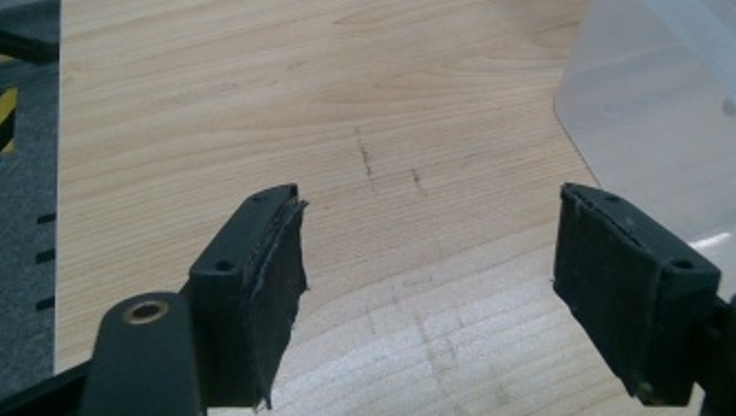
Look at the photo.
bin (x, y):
(688, 93)
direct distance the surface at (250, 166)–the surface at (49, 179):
0.921 m
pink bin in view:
No
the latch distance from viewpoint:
Not visible
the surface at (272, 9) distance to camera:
0.291 m
